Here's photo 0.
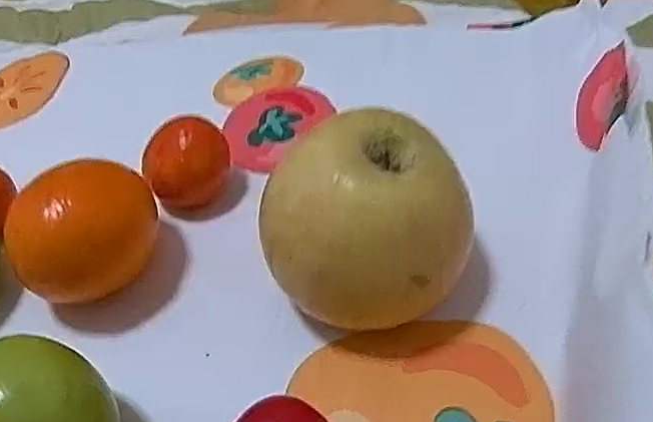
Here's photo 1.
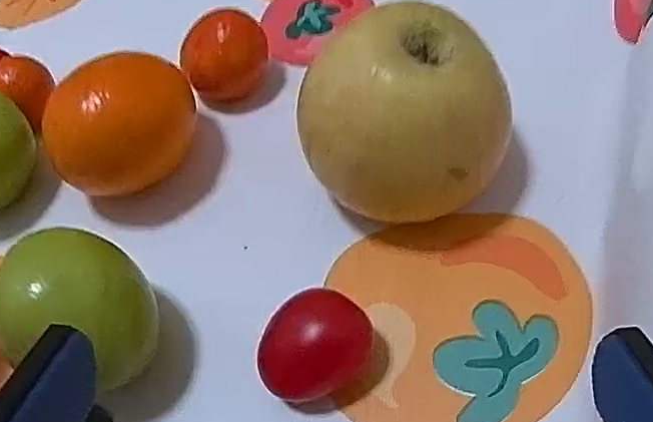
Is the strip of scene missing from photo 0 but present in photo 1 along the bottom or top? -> Bottom.
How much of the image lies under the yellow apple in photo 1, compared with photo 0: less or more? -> More.
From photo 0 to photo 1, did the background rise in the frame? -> Yes.
